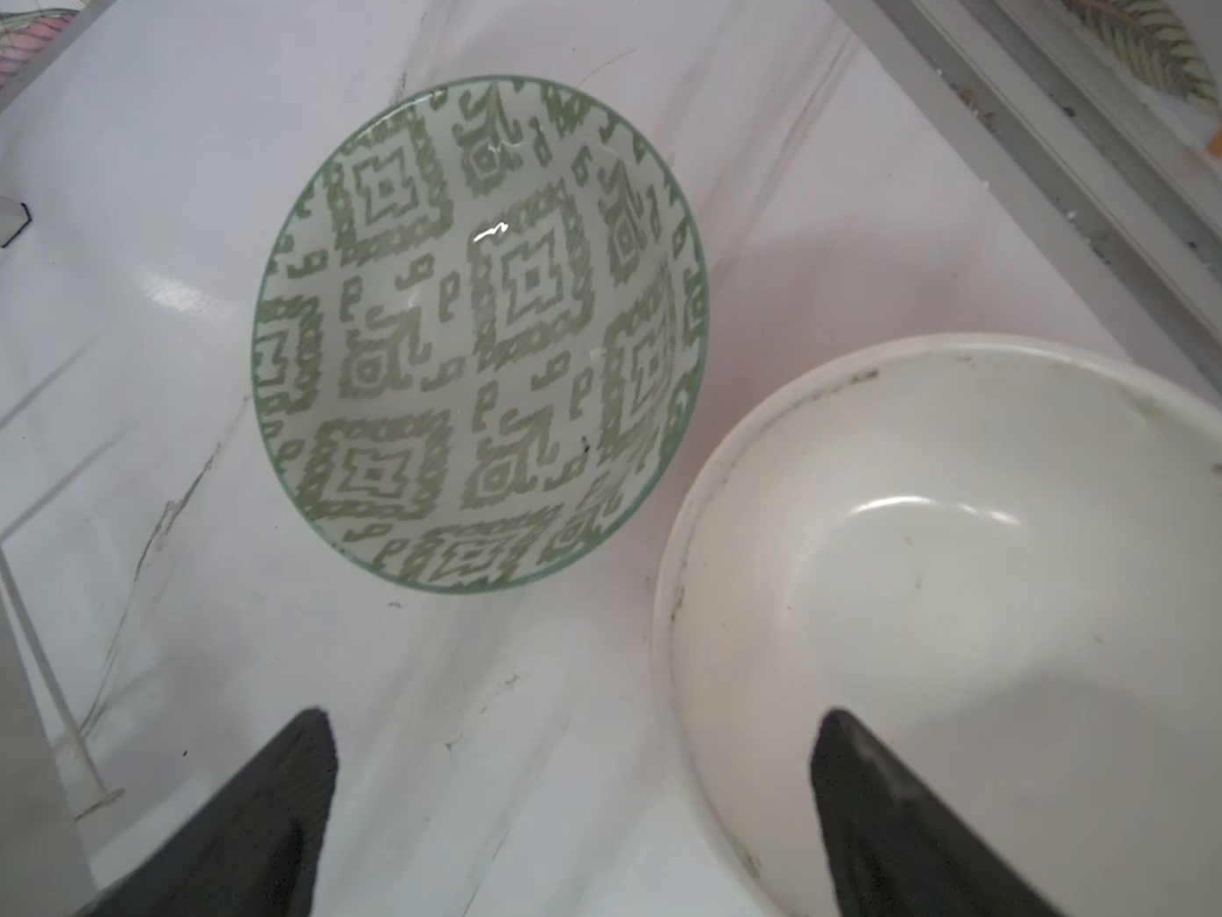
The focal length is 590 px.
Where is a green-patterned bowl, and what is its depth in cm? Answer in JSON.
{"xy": [477, 336], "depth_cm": 19.2}
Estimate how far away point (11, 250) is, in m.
0.267
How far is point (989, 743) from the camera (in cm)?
15.1
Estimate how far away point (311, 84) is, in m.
0.234
